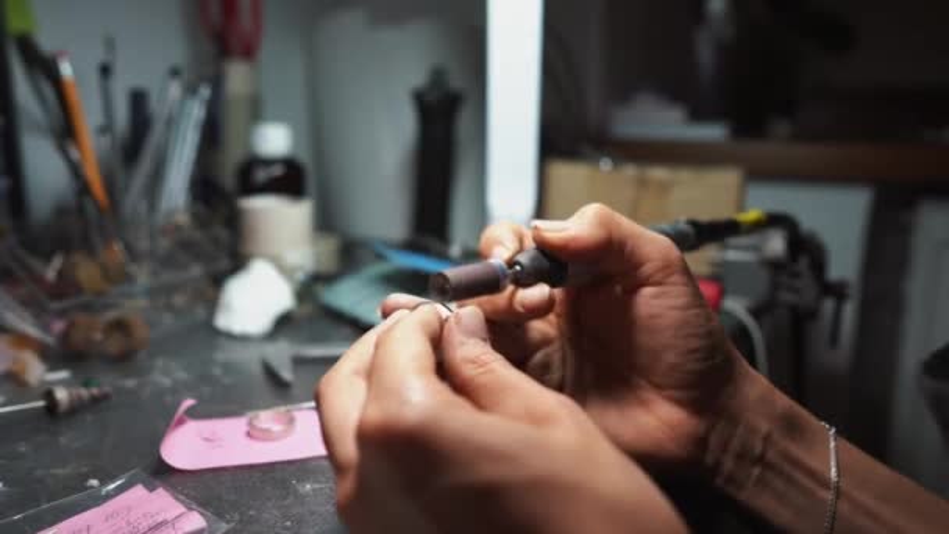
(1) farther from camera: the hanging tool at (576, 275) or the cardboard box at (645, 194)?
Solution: The cardboard box is further away.
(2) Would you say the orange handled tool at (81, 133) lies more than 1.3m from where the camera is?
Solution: No
